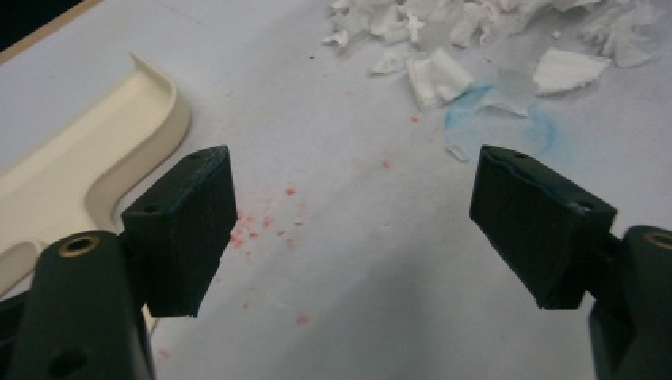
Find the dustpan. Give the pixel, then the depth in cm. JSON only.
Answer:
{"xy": [87, 159], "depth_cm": 20.9}

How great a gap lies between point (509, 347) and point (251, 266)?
10.1 centimetres

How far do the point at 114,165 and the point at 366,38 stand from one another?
15.8cm

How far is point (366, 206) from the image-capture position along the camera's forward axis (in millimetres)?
149

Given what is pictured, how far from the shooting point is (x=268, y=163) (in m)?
0.175

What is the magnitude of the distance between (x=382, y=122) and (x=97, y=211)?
0.148 meters

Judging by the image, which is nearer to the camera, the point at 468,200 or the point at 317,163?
the point at 468,200

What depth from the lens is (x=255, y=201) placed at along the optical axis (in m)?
0.165

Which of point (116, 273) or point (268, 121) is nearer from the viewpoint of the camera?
point (116, 273)

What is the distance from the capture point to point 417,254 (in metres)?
0.133

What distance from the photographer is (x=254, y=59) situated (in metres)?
0.228

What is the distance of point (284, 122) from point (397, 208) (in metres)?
0.082

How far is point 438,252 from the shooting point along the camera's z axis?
0.432 feet

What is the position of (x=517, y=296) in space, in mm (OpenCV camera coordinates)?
(62, 37, 117)

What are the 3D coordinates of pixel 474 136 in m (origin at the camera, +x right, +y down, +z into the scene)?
(0.063, -0.024, 0.155)

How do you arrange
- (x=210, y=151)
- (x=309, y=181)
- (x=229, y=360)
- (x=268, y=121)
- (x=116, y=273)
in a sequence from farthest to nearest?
(x=268, y=121), (x=309, y=181), (x=229, y=360), (x=210, y=151), (x=116, y=273)

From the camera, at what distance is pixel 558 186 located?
0.256 feet

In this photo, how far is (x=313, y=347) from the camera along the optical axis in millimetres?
124
